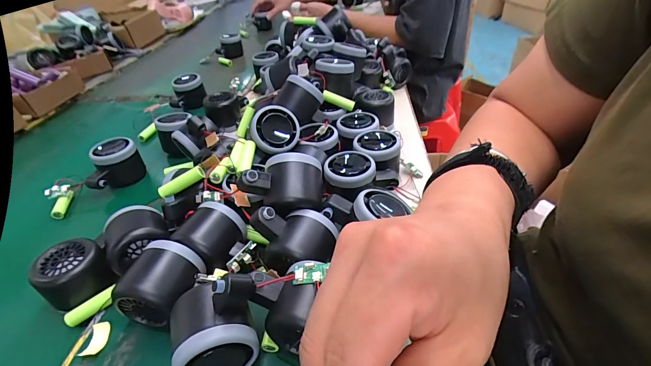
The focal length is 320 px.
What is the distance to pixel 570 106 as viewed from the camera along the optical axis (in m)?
0.227

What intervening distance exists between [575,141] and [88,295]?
44.3cm

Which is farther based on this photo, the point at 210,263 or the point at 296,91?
the point at 296,91

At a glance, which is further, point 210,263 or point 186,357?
point 210,263

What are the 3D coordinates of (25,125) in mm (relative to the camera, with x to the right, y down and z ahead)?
(-586, -112, 632)

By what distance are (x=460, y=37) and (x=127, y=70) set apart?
927 millimetres

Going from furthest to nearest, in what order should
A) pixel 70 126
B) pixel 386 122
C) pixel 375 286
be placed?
pixel 70 126, pixel 386 122, pixel 375 286

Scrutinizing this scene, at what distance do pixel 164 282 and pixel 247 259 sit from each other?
2.67 inches

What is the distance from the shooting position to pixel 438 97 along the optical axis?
1.043 m

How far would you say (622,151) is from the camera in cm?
16.6

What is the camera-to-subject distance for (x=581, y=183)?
187mm

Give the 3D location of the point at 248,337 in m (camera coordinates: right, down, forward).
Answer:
(-0.054, 0.109, 0.227)

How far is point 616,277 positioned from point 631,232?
0.024 m

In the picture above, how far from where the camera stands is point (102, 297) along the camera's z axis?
12.14 inches

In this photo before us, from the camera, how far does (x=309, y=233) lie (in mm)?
284

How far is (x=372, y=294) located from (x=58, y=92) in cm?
87.3

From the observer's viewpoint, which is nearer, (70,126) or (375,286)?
(375,286)

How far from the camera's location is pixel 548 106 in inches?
9.27

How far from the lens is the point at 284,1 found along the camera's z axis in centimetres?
113.1

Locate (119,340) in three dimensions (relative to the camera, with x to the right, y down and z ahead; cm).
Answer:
(-17.6, 13.5, 27.6)

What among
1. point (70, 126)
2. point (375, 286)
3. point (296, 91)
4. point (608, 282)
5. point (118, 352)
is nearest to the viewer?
point (375, 286)

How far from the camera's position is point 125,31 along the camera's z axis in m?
0.937

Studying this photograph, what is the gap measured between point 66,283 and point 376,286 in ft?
1.063
